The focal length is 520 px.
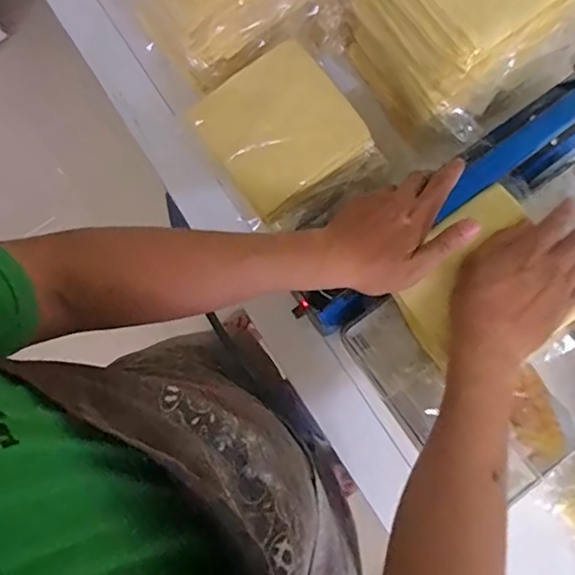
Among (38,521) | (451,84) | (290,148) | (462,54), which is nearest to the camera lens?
(38,521)

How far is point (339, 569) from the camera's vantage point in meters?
0.529

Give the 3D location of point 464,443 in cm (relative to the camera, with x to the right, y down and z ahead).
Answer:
(13.1, 11.3, 39.1)

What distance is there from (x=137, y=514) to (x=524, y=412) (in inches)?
14.36

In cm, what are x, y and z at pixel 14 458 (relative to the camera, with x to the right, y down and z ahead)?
(-10.8, 6.7, 22.2)

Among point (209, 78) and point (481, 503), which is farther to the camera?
point (209, 78)

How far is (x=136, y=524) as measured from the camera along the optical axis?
25.8 centimetres

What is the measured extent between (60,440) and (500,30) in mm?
425

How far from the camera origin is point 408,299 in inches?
18.39

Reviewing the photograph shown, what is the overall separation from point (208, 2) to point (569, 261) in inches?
15.95

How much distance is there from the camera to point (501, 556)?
0.365 m

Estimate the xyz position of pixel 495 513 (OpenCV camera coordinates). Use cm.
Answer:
(14.5, 15.5, 37.3)

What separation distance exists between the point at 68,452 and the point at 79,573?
50 mm

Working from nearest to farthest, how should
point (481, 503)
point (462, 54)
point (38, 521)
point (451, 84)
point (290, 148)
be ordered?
point (38, 521) < point (481, 503) < point (462, 54) < point (451, 84) < point (290, 148)

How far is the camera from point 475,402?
0.397 meters

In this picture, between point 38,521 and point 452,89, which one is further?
point 452,89

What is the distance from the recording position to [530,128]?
0.469 m

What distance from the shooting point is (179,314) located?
434mm

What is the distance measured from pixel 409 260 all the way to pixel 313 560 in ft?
0.974

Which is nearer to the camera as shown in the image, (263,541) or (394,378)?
(263,541)

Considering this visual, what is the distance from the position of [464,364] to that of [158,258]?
0.250m

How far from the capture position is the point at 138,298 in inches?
16.26

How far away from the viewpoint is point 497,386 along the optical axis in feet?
1.304
